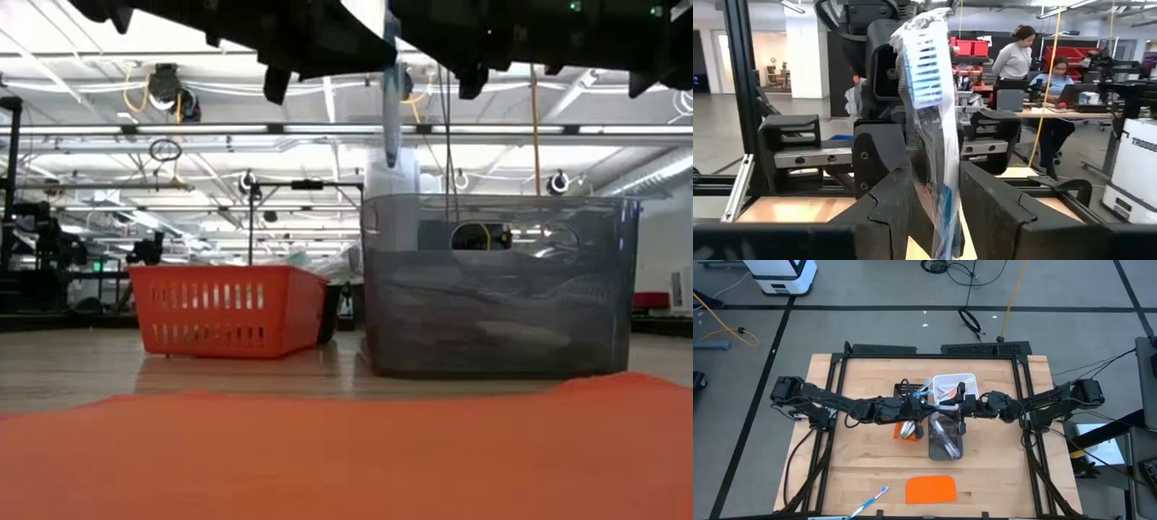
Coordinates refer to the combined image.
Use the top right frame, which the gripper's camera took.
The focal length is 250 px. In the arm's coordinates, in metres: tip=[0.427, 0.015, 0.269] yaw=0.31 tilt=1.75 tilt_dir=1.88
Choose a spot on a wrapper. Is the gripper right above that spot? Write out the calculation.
Wrapper: pixel (933, 127)
Where the gripper would land: (933, 170)
Gap right in the picture ≈ 0.000 m
Gap up in the picture ≈ -0.004 m
Picture right, in the arm's axes = (cos(yaw), sin(yaw)) = (cos(0.31), sin(0.31)) = (0.952, 0.305)
Picture up, in the arm's axes = (-sin(yaw), cos(yaw)) = (-0.305, 0.952)
Move = gap right × picture right + gap up × picture up = 0.000 × (0.952, 0.305) + (-0.004) × (-0.305, 0.952) = (0.001, -0.004) m
Goal = tip + move = (0.427, 0.015) + (0.001, -0.004) = (0.428, 0.011) m
Length of the move = √(0.001² + (-0.004)²) = 0.004 m
Lined up (within 0.02 m)? 0.004 < 0.02, so yes
